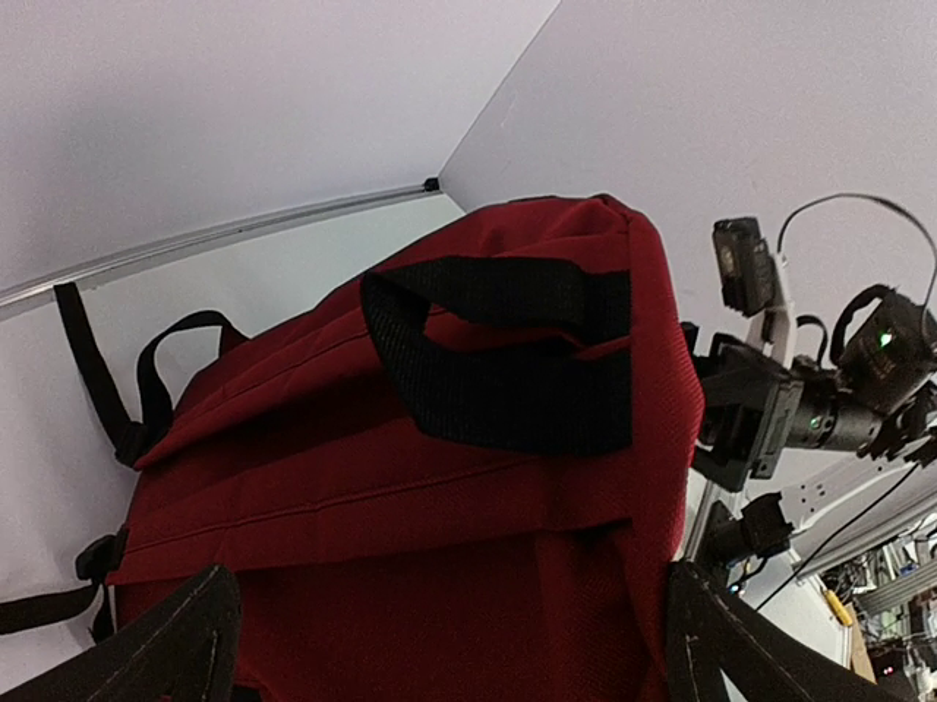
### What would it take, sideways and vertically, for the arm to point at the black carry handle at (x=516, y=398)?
right 15 millimeters and up 20 millimeters

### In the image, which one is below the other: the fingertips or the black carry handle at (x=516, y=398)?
the fingertips

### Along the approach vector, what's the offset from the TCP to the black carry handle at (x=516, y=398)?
44 millimeters

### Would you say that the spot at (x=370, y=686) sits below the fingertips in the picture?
yes

